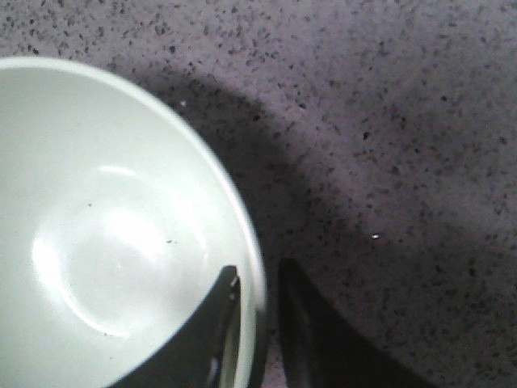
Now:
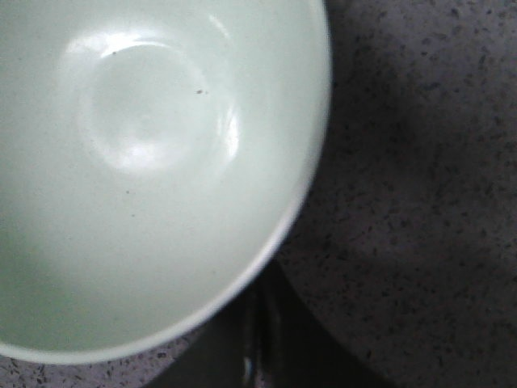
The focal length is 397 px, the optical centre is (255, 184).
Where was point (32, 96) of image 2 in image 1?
[10, 252]
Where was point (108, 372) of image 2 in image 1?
out of view
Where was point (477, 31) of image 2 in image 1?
[415, 188]
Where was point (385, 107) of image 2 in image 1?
[336, 256]
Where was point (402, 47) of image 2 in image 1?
[349, 202]
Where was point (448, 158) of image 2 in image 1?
[395, 305]
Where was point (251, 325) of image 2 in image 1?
on the gripper
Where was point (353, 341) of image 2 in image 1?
out of view
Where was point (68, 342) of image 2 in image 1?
out of view
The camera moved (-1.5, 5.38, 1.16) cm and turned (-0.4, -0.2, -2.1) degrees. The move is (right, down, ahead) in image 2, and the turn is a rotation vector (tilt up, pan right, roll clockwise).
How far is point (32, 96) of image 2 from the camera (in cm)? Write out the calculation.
Same point in image 1: (10, 252)
Lens distortion: small
Corrected for the turn = (10, 252) rotated by (0.4, 0.2, 2.1) degrees = (10, 240)
Parallax in y = 240 - 96 = 144 px
Pixels from centre = 240 - 184 = 56 px
Depth = (focal length · move down - pixels from centre · move ahead) / parallax = (397 · 5.38 - 56 · 1.16) / 144 = (2135.86 - 64.96) / 144 = 2070.9 / 144 = 14.4 cm
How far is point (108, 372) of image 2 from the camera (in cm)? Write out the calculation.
Same point in image 1: out of view, so can't triangulate
Depth ≈ 15.4 cm
